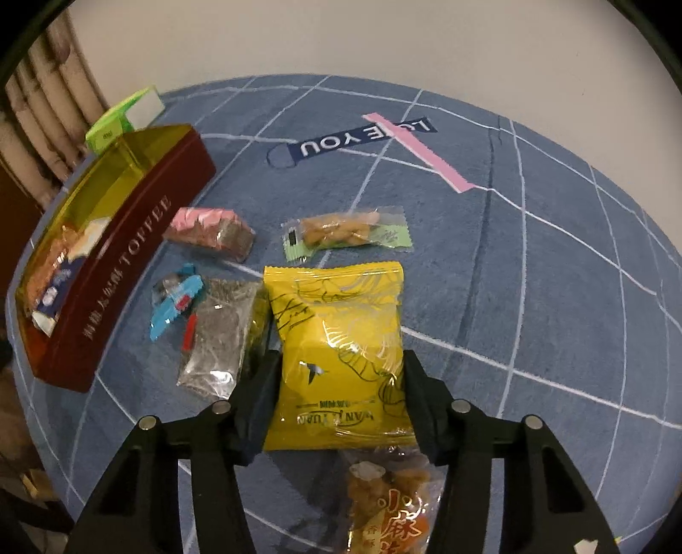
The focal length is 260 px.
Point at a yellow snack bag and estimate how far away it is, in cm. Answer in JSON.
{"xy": [342, 391], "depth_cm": 10.0}
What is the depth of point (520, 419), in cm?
10.6
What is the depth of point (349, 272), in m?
0.133
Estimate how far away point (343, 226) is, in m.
0.146
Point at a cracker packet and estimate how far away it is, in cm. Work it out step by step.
Pixel: (382, 226)
Edges: (283, 240), (407, 227)
Span in pixels = √((407 - 283)² + (240 - 227)²) = 125 px
True span ≈ 7.7 cm
Depth = focal length · true span / span in pixels = 260 · 7.7 / 125 = 16.0 cm
